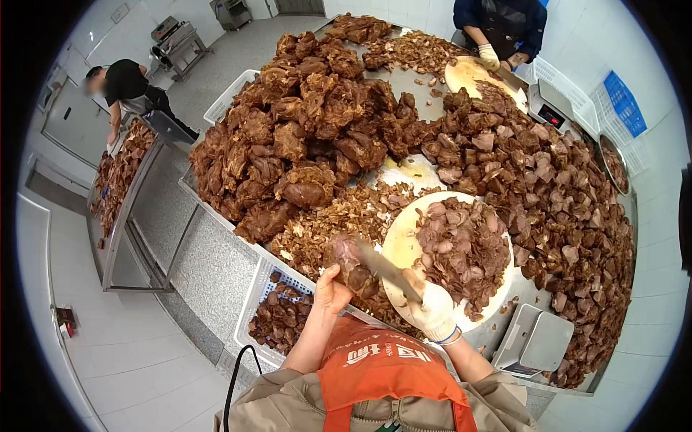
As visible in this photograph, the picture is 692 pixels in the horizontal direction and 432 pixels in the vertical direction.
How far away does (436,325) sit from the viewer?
1.118 ft

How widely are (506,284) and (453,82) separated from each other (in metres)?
0.85

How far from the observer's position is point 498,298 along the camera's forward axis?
1.836 ft

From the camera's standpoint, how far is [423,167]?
2.372 feet

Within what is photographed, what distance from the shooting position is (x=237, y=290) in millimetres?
1465

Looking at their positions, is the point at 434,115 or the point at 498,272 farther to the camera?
the point at 434,115

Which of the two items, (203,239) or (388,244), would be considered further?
(203,239)

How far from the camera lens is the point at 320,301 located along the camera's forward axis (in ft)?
1.29

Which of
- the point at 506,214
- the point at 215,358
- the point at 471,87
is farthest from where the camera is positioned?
the point at 215,358

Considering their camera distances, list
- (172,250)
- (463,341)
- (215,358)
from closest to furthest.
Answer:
(463,341), (215,358), (172,250)

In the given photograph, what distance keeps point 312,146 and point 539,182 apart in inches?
30.38

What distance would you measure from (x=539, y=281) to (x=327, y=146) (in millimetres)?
862

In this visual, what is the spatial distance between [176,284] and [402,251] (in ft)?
6.77

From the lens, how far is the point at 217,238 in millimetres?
1601

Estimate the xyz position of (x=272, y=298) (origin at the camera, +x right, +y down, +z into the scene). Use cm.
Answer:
(-48.2, 44.8, 113.7)

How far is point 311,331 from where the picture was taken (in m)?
0.39

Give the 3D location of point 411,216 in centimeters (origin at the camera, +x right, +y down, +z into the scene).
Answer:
(15.9, -0.6, 64.7)

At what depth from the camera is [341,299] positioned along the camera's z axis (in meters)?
0.41

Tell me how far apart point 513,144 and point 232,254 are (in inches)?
72.32

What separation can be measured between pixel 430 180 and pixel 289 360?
652mm

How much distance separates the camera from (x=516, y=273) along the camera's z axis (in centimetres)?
59.5

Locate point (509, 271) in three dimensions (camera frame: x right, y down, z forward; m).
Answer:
(0.484, 0.168, 0.578)

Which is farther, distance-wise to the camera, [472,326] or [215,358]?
[215,358]
